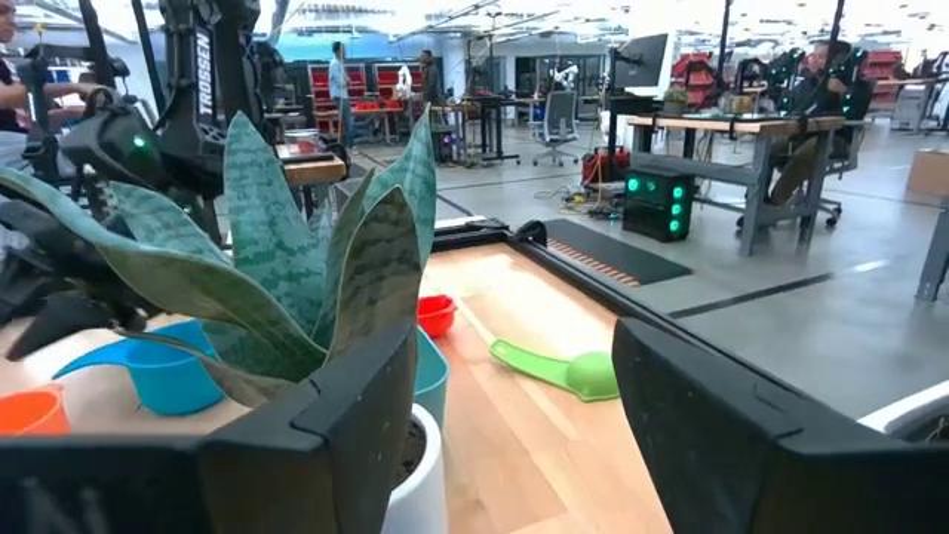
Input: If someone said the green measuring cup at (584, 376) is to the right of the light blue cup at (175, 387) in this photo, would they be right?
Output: yes
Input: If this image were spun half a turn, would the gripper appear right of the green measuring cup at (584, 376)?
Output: yes
